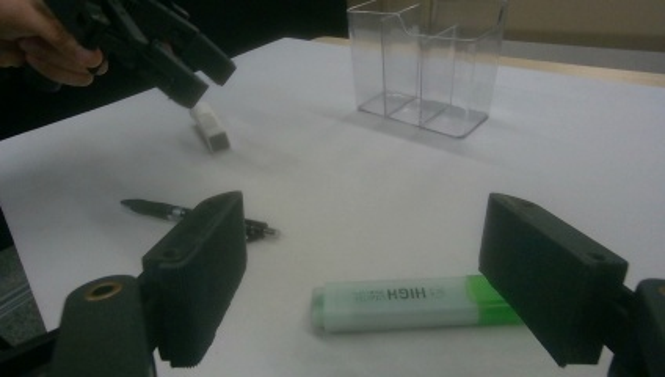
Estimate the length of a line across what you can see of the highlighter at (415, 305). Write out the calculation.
Actual span ≈ 2.3 cm
Edge pixels: (414, 280), (416, 327)
Span in pixels = sqrt((416 - 414)^2 + (327 - 280)^2) = 47 px
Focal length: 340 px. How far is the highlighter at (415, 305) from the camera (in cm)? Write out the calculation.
Distance from the camera = focal length * actual span / span in pixels = 340 * 2.3 / 47 = 16.6 cm
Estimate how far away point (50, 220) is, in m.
0.283
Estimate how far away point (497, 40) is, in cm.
28.1
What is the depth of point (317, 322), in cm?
17.2
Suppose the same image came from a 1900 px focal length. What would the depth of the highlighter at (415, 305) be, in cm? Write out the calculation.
Distance from the camera = focal length * actual span / span in pixels = 1900 * 2.3 / 47 = 93.0 cm
